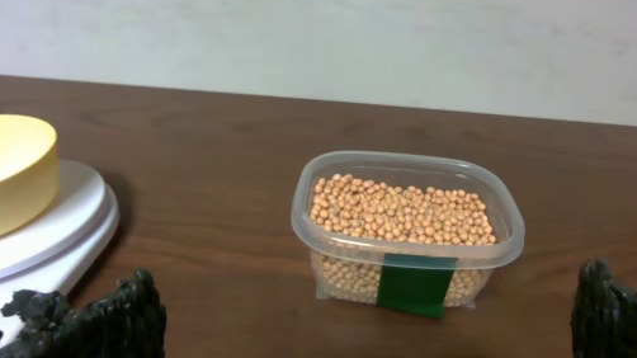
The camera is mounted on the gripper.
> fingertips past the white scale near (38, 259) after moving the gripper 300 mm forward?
Yes
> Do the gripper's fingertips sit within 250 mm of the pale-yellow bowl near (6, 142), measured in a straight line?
No
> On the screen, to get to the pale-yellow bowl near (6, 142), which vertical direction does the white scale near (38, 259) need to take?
Up
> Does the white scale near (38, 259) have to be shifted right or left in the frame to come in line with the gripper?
Right
